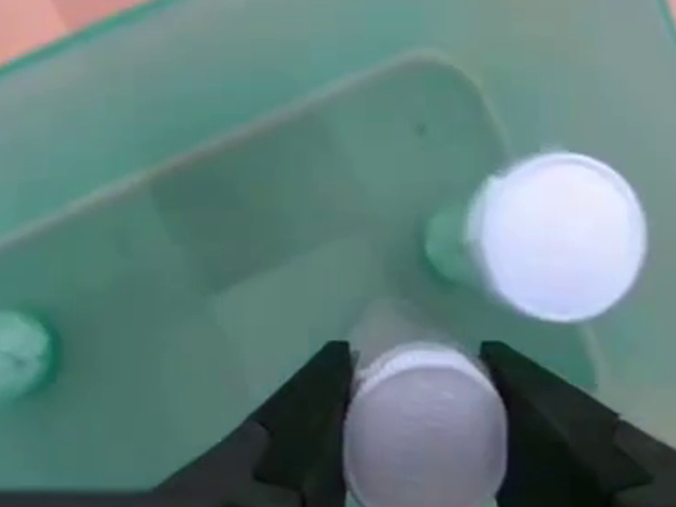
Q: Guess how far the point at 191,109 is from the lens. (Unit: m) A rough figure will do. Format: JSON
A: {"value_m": 0.15}
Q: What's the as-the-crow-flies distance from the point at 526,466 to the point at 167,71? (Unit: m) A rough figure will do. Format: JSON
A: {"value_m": 0.13}
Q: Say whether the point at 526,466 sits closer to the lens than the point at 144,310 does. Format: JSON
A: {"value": true}
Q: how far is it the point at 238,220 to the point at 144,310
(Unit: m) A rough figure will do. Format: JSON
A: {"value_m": 0.03}
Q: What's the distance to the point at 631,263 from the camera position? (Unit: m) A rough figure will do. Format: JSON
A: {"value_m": 0.09}
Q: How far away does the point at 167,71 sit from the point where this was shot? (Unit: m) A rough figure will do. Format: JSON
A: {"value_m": 0.15}
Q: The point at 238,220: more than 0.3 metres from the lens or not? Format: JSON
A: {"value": false}
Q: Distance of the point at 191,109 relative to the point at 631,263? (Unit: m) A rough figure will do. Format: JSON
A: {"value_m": 0.11}
